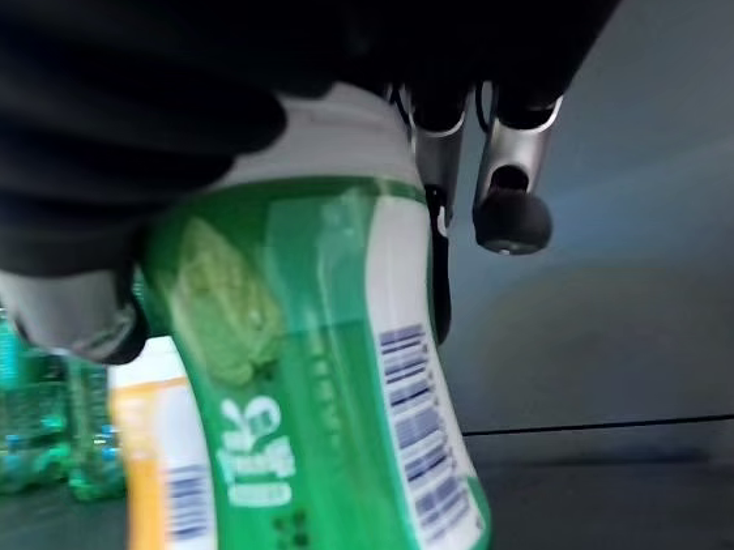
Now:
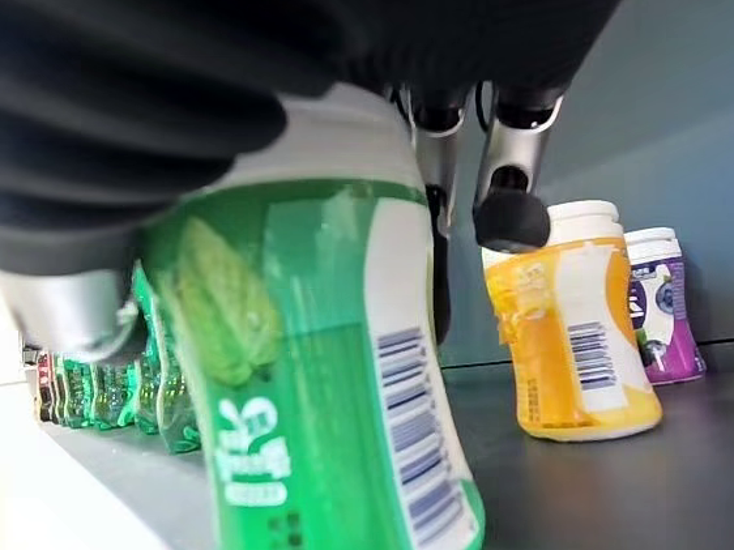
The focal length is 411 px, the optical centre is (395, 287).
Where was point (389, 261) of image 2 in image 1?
moved
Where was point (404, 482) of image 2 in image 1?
moved
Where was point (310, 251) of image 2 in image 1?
moved
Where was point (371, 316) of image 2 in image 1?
moved
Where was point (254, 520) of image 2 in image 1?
moved
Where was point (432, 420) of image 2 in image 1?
on the gripper
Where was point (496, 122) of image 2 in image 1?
on the gripper
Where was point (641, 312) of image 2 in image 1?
hidden
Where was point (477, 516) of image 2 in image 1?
on the gripper
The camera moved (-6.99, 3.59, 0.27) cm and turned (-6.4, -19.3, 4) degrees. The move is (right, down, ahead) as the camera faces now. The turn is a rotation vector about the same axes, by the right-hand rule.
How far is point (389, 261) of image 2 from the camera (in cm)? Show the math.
Same point in image 1: it moved, so can't triangulate
Depth ≈ 6.6 cm
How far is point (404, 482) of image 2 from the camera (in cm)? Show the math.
Same point in image 1: it moved, so can't triangulate
Depth ≈ 6.3 cm
